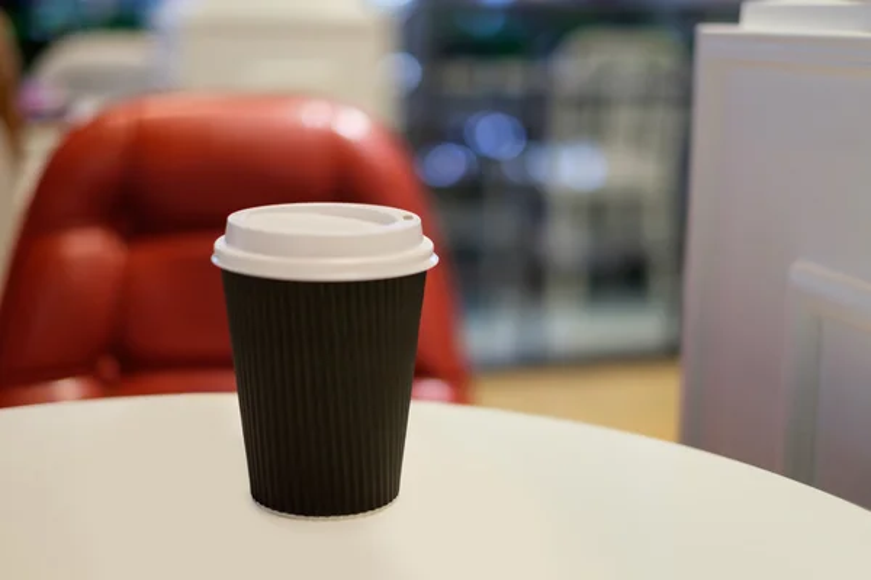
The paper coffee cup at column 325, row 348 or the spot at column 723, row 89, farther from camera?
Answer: The spot at column 723, row 89
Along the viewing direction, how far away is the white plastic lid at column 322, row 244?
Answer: Around 68.1cm
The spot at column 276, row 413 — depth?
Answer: Around 69.7cm
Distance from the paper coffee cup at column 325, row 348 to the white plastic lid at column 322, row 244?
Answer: Around 4.2cm
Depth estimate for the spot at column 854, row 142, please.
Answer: Around 78.1cm
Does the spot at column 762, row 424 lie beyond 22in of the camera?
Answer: Yes
